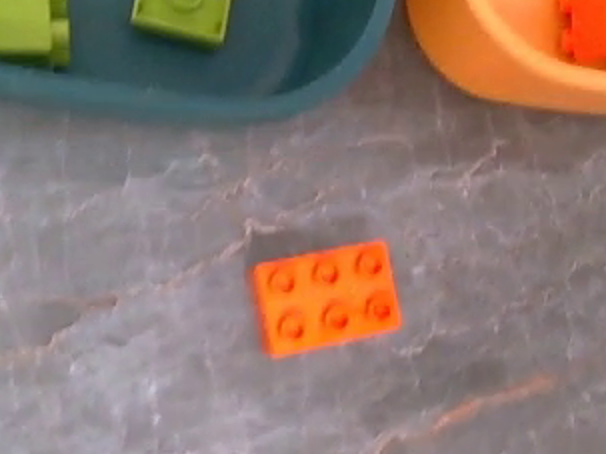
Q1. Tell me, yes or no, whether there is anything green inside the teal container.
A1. yes

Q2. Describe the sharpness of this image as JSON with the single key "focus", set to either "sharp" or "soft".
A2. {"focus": "soft"}

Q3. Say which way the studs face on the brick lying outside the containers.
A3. facing up

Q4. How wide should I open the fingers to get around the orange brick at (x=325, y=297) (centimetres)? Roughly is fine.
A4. 3

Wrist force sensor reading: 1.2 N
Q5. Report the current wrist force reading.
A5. 1.2 N

